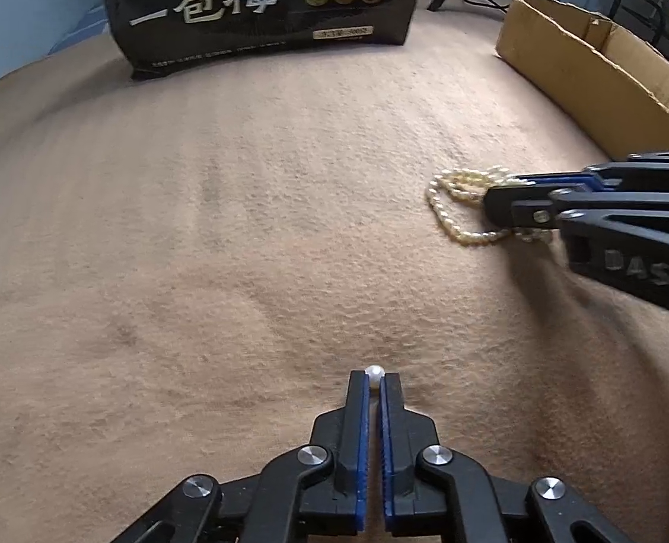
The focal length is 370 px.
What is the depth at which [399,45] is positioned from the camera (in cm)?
25.3

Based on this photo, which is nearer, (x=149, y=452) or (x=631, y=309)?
(x=149, y=452)

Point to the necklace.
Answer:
(461,195)

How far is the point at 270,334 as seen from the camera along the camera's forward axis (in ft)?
0.434

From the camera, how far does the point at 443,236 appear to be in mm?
154

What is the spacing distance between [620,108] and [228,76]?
0.264m

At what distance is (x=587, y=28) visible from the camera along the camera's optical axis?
0.243 metres

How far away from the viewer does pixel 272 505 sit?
61 millimetres

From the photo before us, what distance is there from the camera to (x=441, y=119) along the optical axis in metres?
0.198

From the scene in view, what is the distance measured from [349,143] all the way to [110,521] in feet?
0.675

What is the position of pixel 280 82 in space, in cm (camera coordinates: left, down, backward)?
(3.8, -12.5, -21.8)

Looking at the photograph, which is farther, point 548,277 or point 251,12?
point 251,12

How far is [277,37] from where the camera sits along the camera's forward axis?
0.234 metres

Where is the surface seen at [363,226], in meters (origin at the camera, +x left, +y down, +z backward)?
(-0.013, -0.019, -0.157)

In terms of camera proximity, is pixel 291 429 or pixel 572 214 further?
pixel 291 429

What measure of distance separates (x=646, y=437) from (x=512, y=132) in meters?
0.187

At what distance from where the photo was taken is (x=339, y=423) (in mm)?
93

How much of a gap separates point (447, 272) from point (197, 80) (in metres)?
0.218

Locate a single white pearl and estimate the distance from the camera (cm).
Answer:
[373, 372], 12.1 cm
